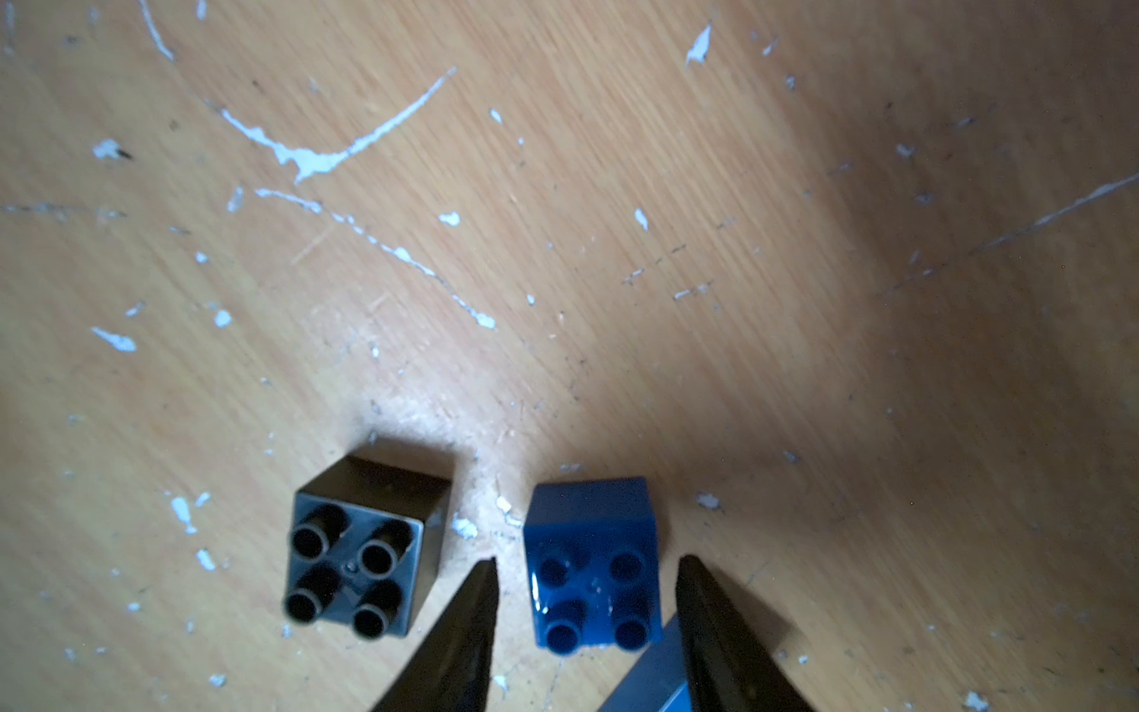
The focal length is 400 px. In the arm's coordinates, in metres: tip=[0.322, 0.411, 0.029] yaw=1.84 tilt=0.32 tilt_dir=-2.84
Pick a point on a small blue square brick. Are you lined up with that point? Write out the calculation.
Small blue square brick: at (591, 523)
Spot straight below the gripper: (579, 580)
Error right in the picture ≈ 0.003 m
Error up in the picture ≈ 0.015 m
Picture right, in the arm's axes = (cos(yaw), sin(yaw)) = (cos(1.84), sin(1.84)) = (-0.266, 0.964)
Picture up, in the arm's axes = (-sin(yaw), cos(yaw)) = (-0.964, -0.266)
Move = error right × picture right + error up × picture up = 0.003 × (-0.266, 0.964) + 0.015 × (-0.964, -0.266) = (-0.015, -0.001) m
Goal = tip + move = (0.322, 0.411) + (-0.015, -0.001) = (0.307, 0.410) m
Distance to move = √((-0.015)² + (-0.001)²) = 0.015 m
Lined up (within 0.02 m)? 0.015 < 0.02, so yes
